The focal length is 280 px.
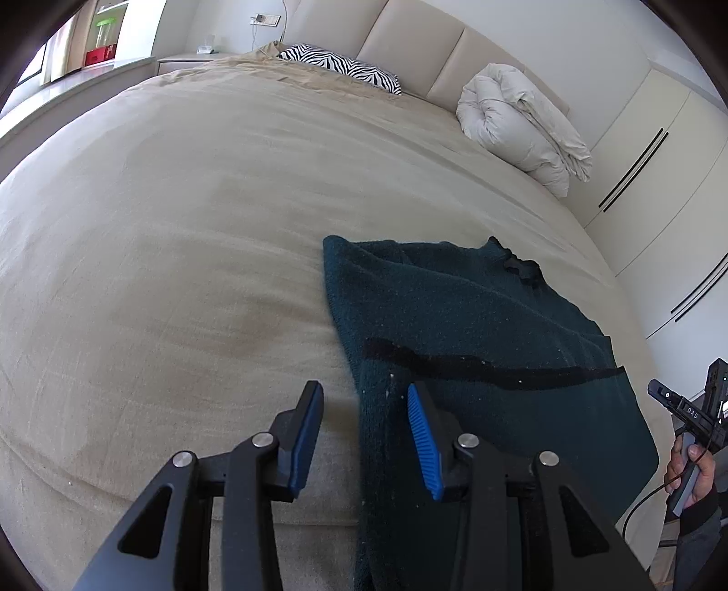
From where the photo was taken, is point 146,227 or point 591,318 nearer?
point 146,227

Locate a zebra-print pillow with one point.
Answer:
(346, 67)

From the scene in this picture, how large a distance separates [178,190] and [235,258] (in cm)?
9.2

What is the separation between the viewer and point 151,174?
16.5 cm

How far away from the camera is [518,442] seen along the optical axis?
0.149m

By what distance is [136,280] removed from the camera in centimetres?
12.0

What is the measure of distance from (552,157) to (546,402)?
1.235m

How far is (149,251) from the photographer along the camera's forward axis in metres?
0.132

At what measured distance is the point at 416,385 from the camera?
116 mm

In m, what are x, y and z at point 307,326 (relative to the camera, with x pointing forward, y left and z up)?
(0.151, 0.031, -0.006)

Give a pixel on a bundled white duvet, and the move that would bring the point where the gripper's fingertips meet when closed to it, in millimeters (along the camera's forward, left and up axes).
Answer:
(518, 128), offset (692, -624, 793)

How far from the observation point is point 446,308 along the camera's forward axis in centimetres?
19.8

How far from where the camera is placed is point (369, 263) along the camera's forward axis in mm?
195

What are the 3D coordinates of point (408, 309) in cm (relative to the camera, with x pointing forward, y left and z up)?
(18.5, -2.9, 0.4)

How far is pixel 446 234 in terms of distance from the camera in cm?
28.8

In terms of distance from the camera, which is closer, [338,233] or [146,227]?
[146,227]

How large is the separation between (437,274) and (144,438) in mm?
218

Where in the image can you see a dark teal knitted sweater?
[455,309]

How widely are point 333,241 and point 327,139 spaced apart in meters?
0.228

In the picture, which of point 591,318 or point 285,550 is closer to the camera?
point 285,550

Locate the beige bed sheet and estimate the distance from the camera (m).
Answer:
[182,227], 0.153 m
